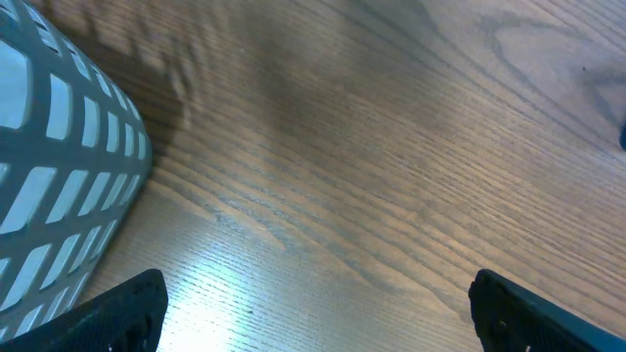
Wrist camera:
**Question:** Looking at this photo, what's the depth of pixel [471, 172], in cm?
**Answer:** About 27.8 cm.

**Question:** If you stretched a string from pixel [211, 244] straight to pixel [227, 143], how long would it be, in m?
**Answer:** That's roughly 0.081 m.

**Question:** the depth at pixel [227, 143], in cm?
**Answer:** Roughly 25.3 cm.

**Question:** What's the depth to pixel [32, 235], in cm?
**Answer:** It's 11.8 cm away.

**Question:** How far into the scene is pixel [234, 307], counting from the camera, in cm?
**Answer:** It's about 24.9 cm away.

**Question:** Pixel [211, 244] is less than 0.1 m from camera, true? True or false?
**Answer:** false

